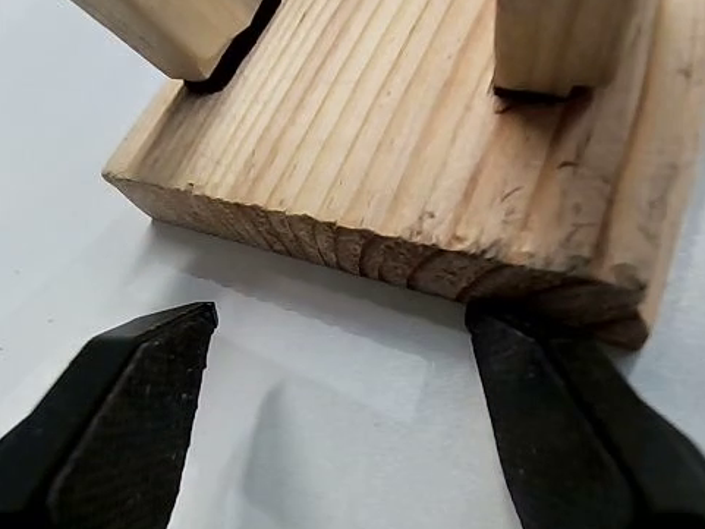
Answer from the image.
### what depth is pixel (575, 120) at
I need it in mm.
86

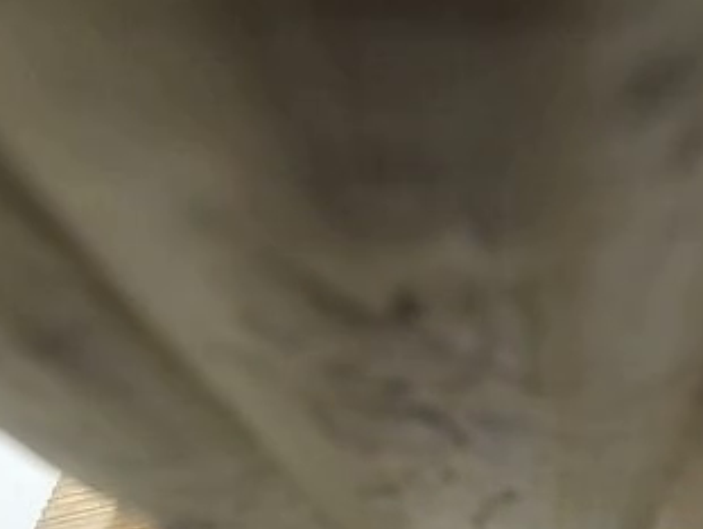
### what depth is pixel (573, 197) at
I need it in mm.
34

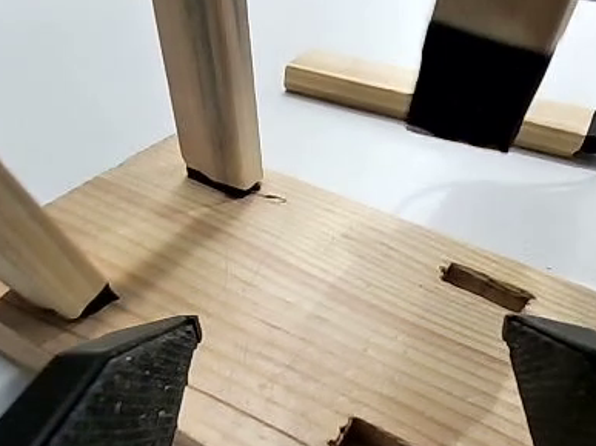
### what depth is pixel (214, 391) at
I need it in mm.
152

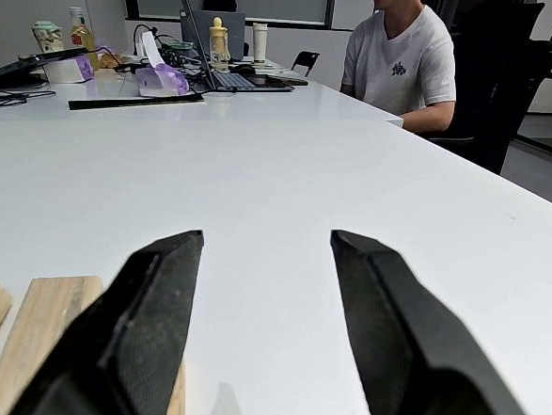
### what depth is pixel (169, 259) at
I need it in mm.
74

